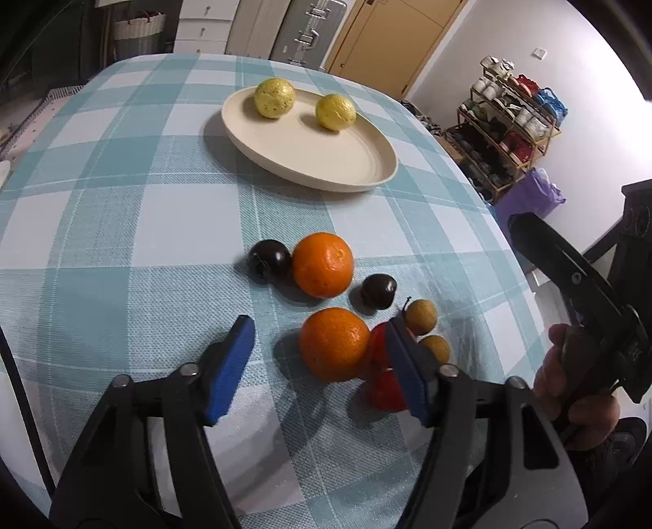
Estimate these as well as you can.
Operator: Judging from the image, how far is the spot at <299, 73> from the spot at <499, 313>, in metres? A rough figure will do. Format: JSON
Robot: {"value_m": 0.59}
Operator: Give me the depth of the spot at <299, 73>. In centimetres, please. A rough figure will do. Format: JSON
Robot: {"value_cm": 45}
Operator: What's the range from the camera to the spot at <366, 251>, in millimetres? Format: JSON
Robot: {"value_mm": 220}
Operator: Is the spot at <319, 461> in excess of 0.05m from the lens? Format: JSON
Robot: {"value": true}
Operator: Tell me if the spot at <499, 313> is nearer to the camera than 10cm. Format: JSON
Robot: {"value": false}
